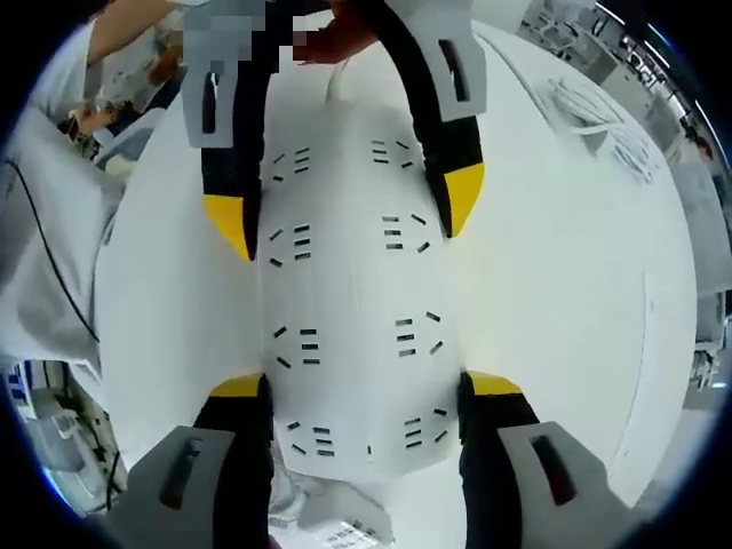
depth check: the spot at (303, 375) vs the spot at (502, 363), which is farther
Use a full sentence. Answer: From the camera's viewpoint, the farther of the spot at (303, 375) and the spot at (502, 363) is the spot at (502, 363).
Depth to the spot at (495, 100), please. Use a full sentence. Answer: Relative to the camera, the spot at (495, 100) sits at a depth of 15.6 cm.
How far off is the spot at (293, 326) from whoever took this picture? Use a full sentence. Answer: The camera is separated from the spot at (293, 326) by 9.5 cm.
Given 20 cm, is the spot at (356, 198) nearer the camera than that? Answer: Yes.
what is distance of the spot at (166, 200) to the camera
Use a full sentence. Answer: The spot at (166, 200) has a depth from the camera of 13.8 cm.
Distance, the spot at (495, 100) to the spot at (303, 375)? Use a full sentence. Answer: As the crow flies, the spot at (495, 100) to the spot at (303, 375) is 25.8 cm.
is the spot at (339, 344) closer than 4 cm to the camera Answer: No.
